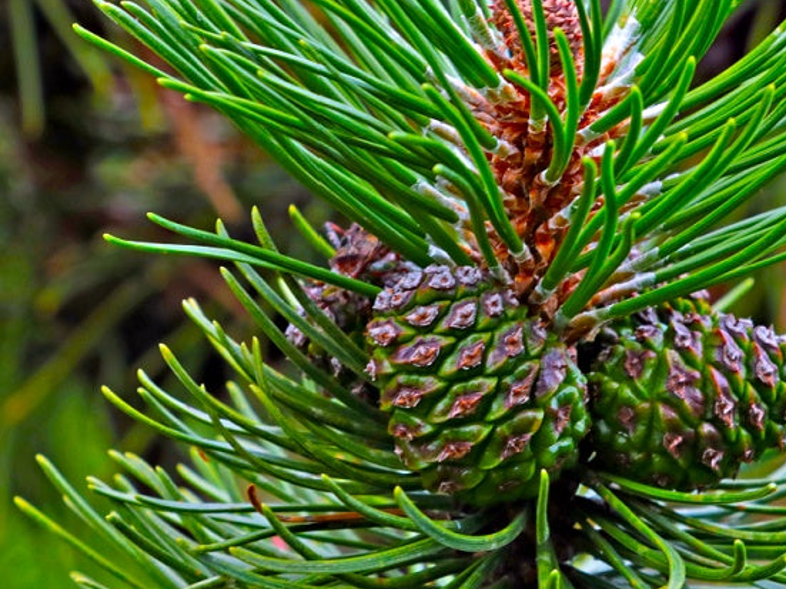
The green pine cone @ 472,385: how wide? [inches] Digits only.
1.1
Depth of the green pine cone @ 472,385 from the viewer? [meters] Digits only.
0.300
